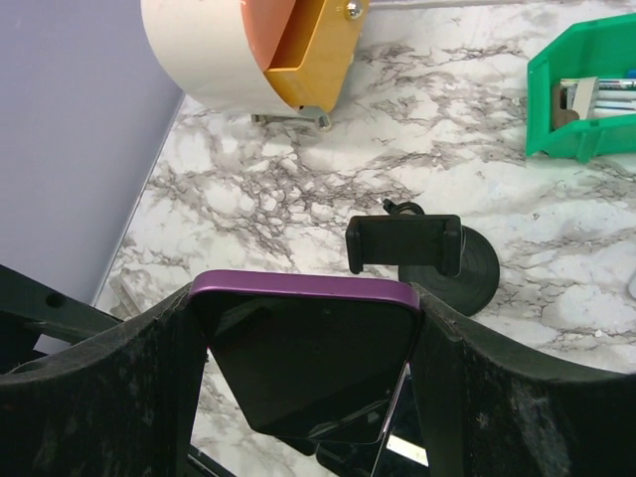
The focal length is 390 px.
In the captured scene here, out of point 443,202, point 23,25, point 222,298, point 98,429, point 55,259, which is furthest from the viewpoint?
point 55,259

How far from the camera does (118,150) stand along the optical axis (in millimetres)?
729

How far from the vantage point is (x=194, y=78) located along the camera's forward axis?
489 mm

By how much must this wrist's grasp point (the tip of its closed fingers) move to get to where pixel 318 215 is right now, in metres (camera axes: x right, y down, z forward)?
(0.002, -0.056, 0.403)

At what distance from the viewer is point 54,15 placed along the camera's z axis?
23.36 inches

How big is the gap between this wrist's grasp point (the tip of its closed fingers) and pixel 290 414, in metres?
0.07

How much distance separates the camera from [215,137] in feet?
2.26

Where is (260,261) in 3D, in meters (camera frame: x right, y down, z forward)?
(-0.088, 0.030, 0.572)

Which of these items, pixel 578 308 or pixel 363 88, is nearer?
pixel 578 308

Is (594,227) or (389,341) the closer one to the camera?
(389,341)

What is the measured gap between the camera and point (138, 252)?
27.19 inches

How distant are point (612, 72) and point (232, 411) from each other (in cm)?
62.0

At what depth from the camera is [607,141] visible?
1.259 feet

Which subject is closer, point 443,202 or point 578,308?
point 578,308

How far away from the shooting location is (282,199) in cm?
58.6

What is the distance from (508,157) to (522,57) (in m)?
0.14

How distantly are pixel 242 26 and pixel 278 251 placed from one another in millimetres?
290

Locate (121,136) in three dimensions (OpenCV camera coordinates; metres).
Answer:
(-0.374, -0.197, 0.726)

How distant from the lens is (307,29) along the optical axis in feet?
1.50

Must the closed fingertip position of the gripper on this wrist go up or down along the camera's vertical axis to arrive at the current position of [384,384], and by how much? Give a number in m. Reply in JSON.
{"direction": "down", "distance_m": 0.037}

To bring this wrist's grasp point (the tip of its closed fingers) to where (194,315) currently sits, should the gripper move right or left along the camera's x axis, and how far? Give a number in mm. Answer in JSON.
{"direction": "left", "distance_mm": 35}

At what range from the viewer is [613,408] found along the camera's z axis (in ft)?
0.14

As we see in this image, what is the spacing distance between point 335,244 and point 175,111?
1.525 feet

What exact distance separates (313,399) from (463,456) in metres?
0.09

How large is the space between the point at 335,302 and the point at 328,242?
1.370 ft

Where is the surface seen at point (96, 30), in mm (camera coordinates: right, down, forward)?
(-377, -355, 647)

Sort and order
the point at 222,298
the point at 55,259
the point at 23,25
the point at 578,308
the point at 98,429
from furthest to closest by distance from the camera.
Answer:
the point at 55,259, the point at 23,25, the point at 578,308, the point at 222,298, the point at 98,429
